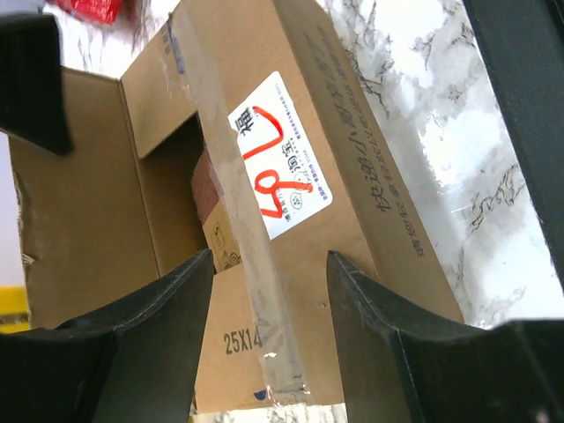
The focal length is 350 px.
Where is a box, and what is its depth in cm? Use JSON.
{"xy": [270, 77], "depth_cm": 17.0}
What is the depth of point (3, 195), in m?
0.600
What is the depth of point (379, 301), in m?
0.089
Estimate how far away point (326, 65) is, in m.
0.193
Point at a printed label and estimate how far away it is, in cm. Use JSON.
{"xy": [285, 174], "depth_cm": 16.3}
